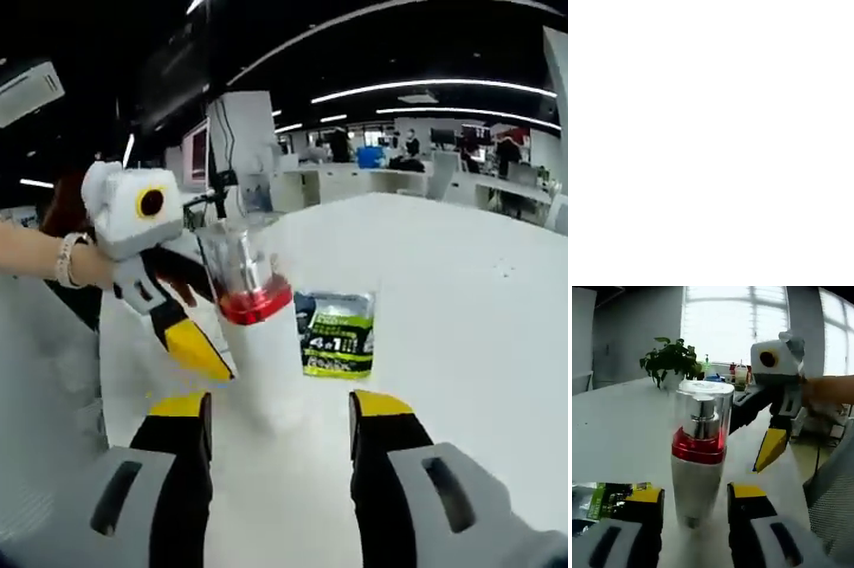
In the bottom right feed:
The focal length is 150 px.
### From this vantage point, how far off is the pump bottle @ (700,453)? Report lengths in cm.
9.4 centimetres

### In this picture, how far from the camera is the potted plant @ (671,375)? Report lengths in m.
0.829 metres

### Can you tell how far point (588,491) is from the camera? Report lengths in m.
0.152 metres

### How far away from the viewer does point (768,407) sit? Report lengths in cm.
66.7 centimetres

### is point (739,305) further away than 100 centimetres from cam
yes

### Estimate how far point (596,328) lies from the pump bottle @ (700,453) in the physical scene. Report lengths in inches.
160.4 inches

